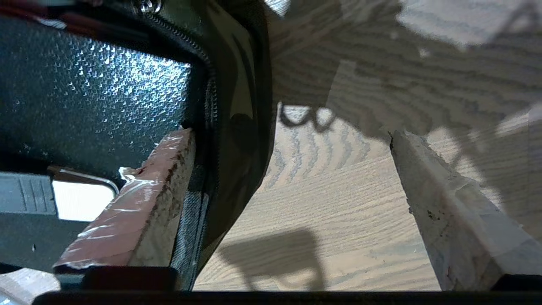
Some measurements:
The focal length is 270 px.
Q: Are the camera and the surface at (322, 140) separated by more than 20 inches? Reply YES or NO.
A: NO
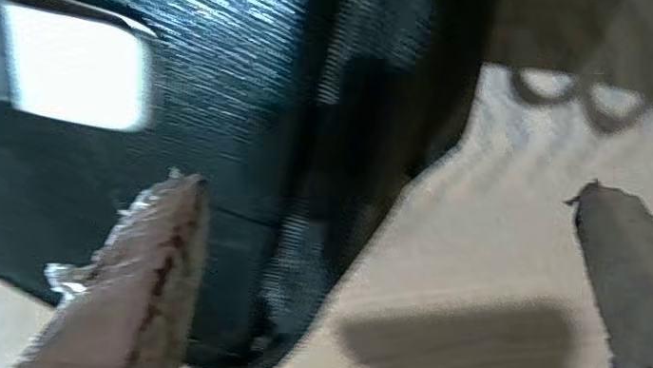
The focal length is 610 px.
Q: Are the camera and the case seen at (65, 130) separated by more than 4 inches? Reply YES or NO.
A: YES
